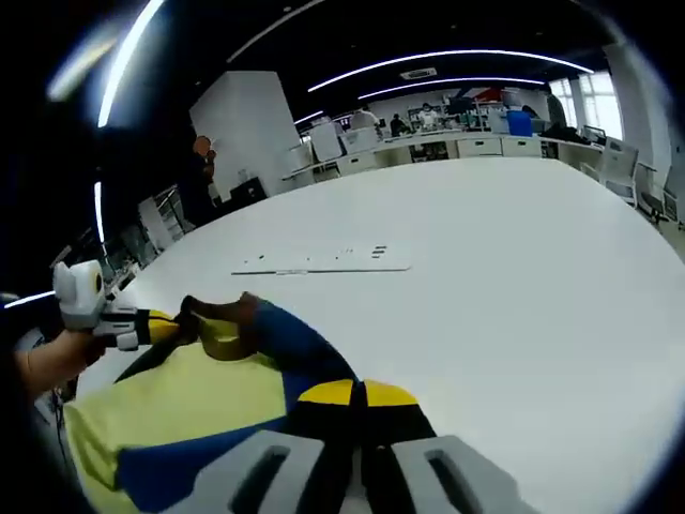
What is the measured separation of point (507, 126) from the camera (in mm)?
1490

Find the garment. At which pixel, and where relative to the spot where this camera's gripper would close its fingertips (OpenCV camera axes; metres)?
(182,402), offset (-0.167, 0.060, 0.008)

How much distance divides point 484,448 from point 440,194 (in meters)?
0.39

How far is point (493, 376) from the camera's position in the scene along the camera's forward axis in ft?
0.34

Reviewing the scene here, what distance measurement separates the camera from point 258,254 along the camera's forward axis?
378 mm

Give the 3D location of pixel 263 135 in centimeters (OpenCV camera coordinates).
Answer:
(-116.8, -180.8, 233.5)

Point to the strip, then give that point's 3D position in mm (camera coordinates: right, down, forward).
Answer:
(321, 260), at (-41, -18, 280)

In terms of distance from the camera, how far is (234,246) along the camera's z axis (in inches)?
19.16

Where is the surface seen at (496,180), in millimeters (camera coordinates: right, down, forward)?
(291, -195, 367)

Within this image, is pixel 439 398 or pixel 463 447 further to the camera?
pixel 439 398

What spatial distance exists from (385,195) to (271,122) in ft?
9.81

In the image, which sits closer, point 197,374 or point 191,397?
point 191,397

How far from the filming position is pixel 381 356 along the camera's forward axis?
0.14m

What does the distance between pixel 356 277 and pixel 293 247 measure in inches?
6.31

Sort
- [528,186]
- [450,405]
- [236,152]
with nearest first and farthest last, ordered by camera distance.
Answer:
[450,405] → [528,186] → [236,152]

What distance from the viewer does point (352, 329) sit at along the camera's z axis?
0.17 metres

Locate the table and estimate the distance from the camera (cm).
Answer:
[514, 278], 15.6 cm

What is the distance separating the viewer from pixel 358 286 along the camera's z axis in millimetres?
215

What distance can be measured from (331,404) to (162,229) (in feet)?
20.92

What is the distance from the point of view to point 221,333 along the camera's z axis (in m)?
0.18
